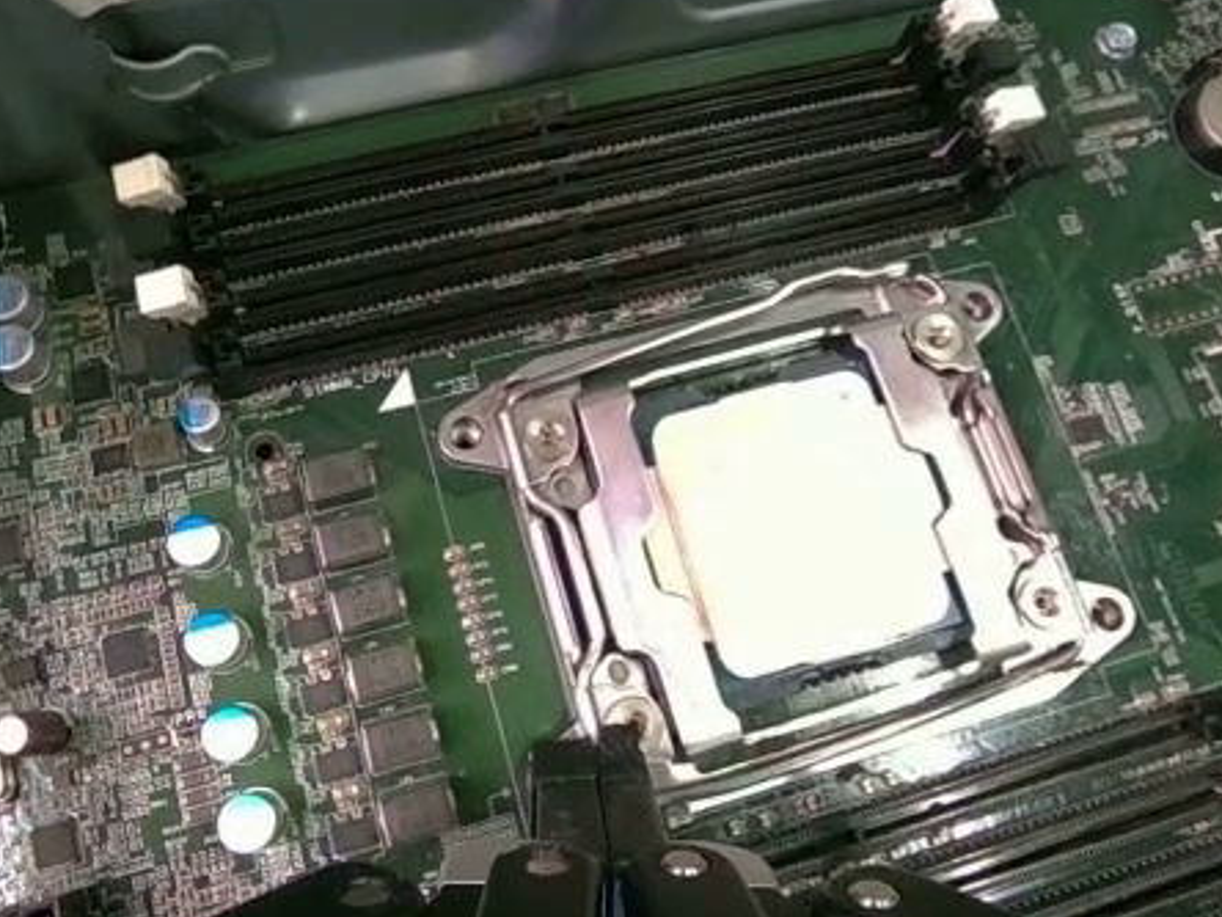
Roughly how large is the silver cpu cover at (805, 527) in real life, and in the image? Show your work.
Physical size: about 8.3 cm
Endpoints: (546, 608), (1022, 460)
Apparent size = sqrt((1022 - 546)^2 + (608 - 460)^2) = 498 px
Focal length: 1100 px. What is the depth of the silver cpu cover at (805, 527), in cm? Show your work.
Depth = focal length * physical size / apparent size = 1100 * 8.3 / 498 = 18.3 cm
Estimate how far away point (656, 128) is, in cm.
19.9
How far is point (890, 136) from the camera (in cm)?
20.3
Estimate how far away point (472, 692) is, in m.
0.17
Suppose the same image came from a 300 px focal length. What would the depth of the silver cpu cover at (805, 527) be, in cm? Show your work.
Depth = focal length * physical size / apparent size = 300 * 8.3 / 498 = 5.0 cm
